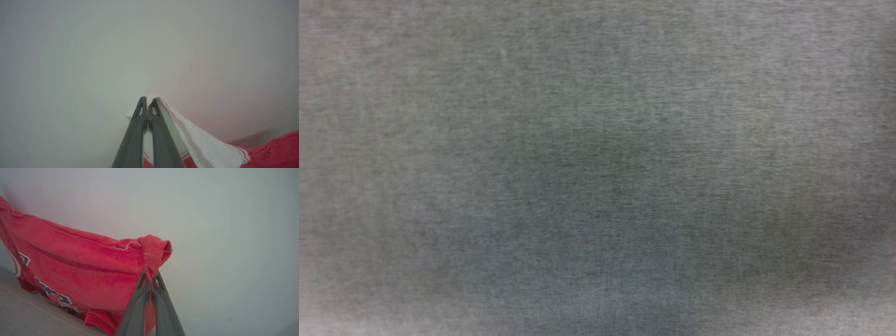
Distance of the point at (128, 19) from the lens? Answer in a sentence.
Its depth is about 24.5 cm.
